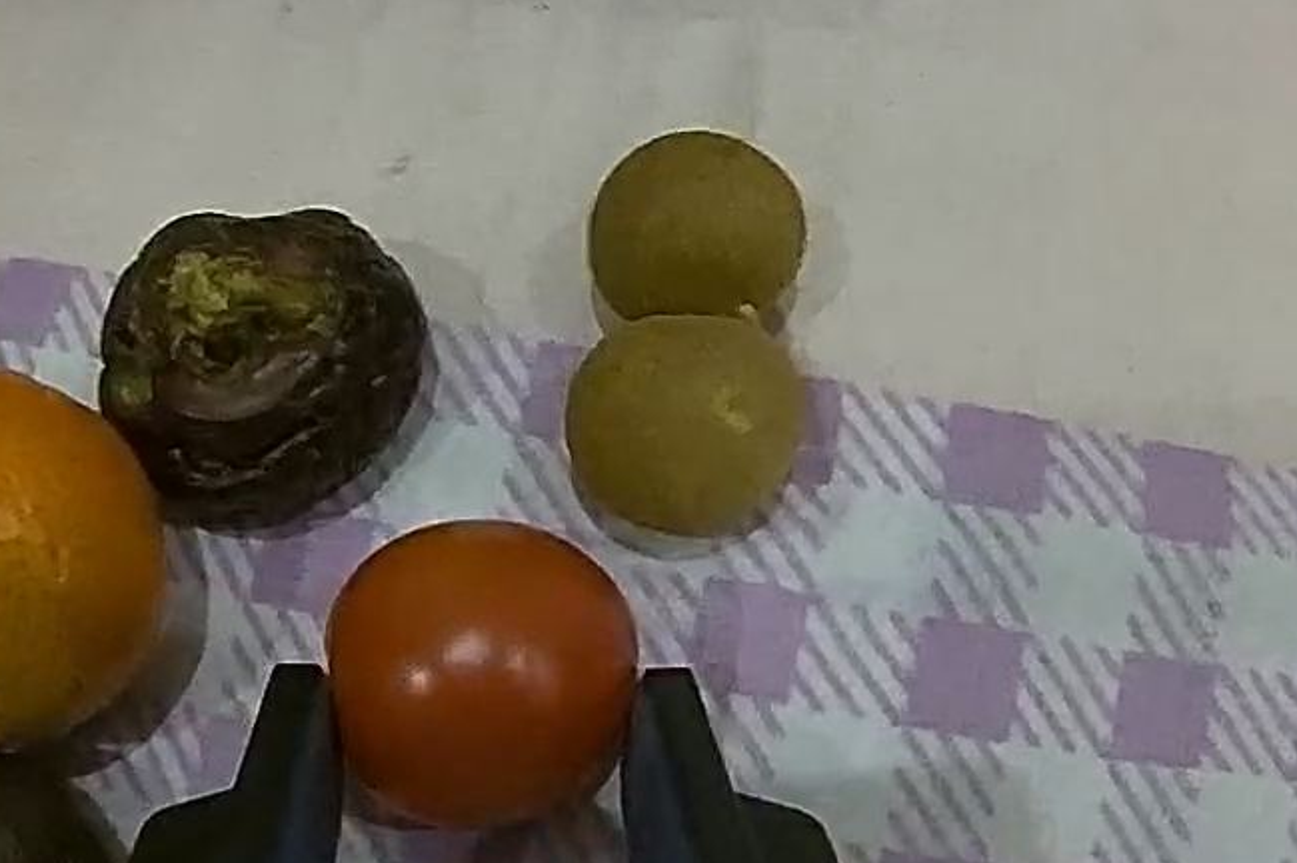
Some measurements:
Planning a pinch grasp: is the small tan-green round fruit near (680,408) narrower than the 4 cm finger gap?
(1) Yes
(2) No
(1)
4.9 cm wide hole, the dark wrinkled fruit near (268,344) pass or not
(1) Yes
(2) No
(1)
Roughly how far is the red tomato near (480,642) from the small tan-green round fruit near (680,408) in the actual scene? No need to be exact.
3 cm
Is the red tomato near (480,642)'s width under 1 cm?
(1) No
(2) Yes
(1)
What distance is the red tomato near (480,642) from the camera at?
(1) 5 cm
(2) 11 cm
(2)
